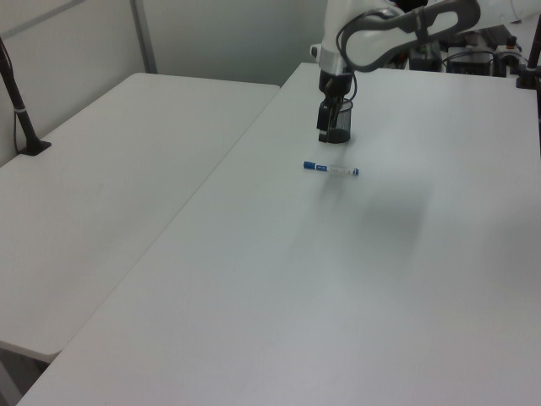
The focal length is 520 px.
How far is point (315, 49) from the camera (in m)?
1.185
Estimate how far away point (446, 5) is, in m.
0.906
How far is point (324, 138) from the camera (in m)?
1.233
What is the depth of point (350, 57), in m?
1.010
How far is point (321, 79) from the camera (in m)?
1.179
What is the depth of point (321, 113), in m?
1.178
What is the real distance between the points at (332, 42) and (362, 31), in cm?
13.6
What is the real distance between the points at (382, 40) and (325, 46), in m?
0.184
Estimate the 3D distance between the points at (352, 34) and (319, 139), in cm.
30.9
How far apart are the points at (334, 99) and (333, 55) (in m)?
0.108
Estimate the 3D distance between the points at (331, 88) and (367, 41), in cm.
20.2
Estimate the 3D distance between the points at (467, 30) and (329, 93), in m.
0.339
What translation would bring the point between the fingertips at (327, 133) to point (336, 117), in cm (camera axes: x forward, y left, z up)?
0.8, -2.4, 4.1
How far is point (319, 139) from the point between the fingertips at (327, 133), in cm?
4.9
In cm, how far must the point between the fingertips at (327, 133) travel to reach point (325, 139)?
5.1
